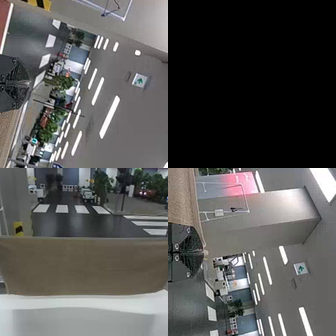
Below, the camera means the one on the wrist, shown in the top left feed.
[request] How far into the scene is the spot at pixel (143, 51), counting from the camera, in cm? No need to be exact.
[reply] 228
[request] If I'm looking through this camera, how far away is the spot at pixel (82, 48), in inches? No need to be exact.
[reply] 529
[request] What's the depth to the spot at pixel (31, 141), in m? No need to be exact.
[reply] 7.37
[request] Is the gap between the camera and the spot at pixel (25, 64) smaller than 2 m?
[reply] no
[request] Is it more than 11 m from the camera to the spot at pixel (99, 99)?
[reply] no
